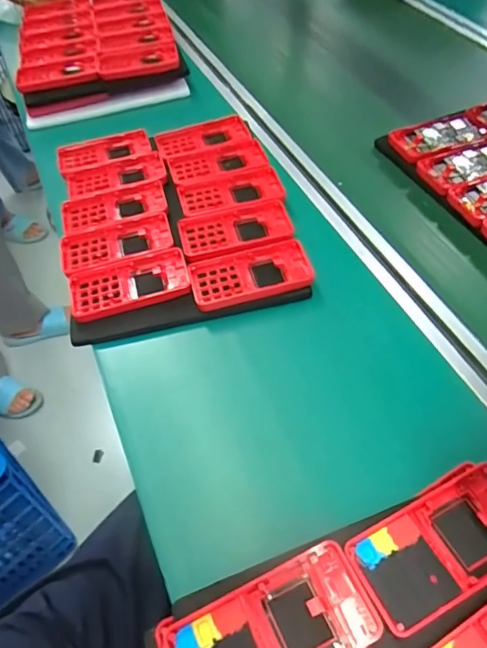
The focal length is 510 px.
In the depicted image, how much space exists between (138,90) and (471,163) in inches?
20.99

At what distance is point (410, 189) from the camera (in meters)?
0.664

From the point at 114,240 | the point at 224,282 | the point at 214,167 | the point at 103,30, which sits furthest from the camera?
the point at 103,30

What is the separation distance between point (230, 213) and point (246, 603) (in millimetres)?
428

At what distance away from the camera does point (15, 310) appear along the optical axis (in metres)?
1.396

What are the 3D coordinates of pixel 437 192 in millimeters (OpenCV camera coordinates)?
(242, -163, 631)

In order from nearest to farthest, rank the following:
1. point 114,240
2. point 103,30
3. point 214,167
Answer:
point 114,240, point 214,167, point 103,30

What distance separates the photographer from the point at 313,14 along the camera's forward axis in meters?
1.325

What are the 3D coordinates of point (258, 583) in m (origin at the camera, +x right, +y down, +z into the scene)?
(0.010, 0.164, 0.314)

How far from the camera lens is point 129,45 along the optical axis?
892 millimetres

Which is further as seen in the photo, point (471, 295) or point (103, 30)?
point (103, 30)

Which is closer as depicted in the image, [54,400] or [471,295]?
[471,295]

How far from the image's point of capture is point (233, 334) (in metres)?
0.533

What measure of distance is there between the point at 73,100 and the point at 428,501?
2.579 ft

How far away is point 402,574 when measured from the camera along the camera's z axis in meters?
0.311

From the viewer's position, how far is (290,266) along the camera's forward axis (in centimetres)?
54.8

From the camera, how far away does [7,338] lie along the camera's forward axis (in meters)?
1.499

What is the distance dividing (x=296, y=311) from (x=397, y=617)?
312mm

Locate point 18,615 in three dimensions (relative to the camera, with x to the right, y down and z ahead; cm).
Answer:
(-23.6, 30.6, 52.7)

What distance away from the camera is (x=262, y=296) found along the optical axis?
523 mm

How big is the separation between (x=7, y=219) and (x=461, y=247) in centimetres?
178.0

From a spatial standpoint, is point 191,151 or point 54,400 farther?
point 54,400

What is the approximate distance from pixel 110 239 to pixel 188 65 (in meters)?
0.404
